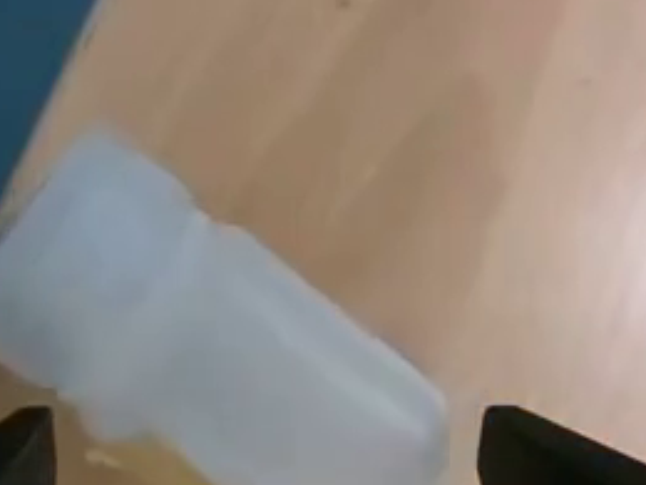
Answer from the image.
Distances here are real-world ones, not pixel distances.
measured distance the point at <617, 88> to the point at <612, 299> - 43 millimetres.
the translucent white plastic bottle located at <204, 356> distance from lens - 102 millimetres.
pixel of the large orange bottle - Not found.
